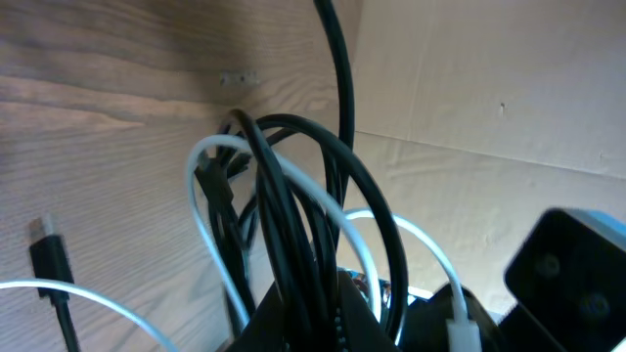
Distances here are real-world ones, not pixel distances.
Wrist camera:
**Can you measure pixel [383, 27] to pixel [37, 317]?**
812 millimeters.

**Let me check the distance from pixel [538, 65] to pixel [165, 320].**
836 millimeters.

**Camera-to-pixel [383, 27] range?**
778 millimeters.

**Say the depth of pixel [165, 320].**
346 millimeters.

**Can you measure pixel [198, 337] to pixel [400, 33]?**
753 millimeters.

**Tell me the distance from the camera to pixel [400, 33].**
768 millimeters.

